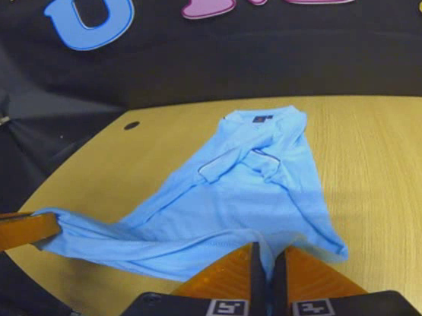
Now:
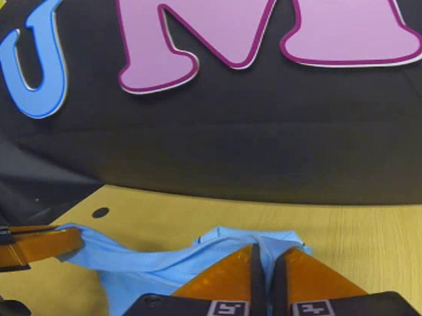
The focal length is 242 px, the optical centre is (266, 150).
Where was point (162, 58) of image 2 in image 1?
[213, 0]
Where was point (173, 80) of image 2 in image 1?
[219, 10]
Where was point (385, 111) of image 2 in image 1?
[340, 27]
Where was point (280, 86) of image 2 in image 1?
[281, 14]
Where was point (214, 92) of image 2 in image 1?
[243, 15]
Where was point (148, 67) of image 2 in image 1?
[203, 4]
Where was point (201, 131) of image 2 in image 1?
[232, 44]
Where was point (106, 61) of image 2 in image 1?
[165, 4]
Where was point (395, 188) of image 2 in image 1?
[356, 79]
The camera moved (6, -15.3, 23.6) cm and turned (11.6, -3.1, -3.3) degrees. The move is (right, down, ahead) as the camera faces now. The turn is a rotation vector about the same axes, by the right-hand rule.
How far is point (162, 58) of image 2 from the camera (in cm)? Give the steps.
Same point in image 1: (213, 0)
Lens distortion: too large to triangulate
Depth ≈ 28.8 cm
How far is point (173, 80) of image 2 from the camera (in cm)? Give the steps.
Same point in image 1: (219, 10)
Lens distortion: too large to triangulate
Depth ≈ 31.0 cm
